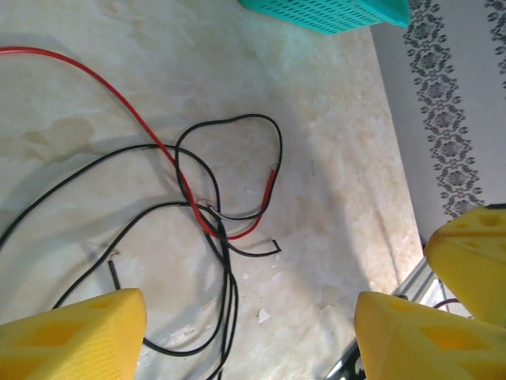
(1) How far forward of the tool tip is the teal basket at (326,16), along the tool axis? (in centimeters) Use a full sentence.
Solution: Projected onto the approach axis, the distance from the fingertips to the teal basket at (326,16) comes to 35.2 cm.
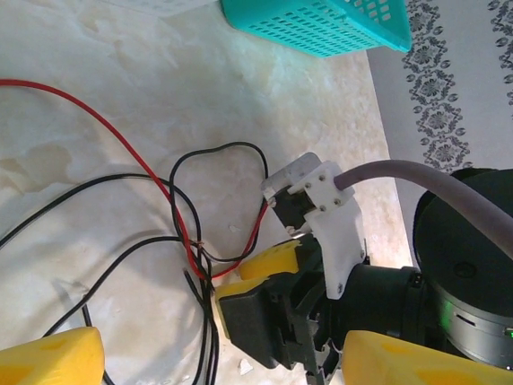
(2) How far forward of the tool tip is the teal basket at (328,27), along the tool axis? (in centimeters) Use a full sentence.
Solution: Projected onto the approach axis, the distance from the fingertips to the teal basket at (328,27) comes to 32.1 cm.
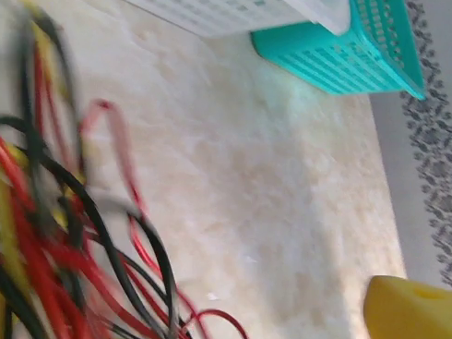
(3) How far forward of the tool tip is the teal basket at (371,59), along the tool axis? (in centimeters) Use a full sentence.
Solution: Projected onto the approach axis, the distance from the fingertips to the teal basket at (371,59) comes to 25.0 cm.
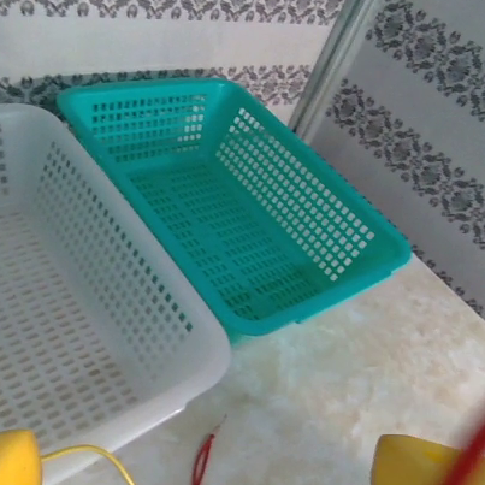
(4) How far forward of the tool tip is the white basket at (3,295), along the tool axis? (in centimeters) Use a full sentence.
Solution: Projected onto the approach axis, the distance from the fingertips to the white basket at (3,295) comes to 32.0 cm.
